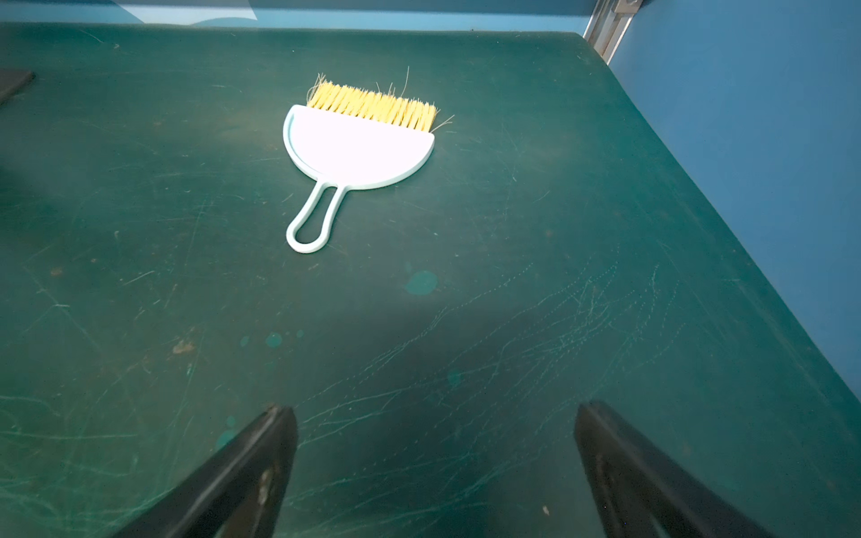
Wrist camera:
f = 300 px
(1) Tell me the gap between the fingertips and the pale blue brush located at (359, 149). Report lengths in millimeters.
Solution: 209
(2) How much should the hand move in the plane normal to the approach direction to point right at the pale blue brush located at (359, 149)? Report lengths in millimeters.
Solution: 64 left, 51 up
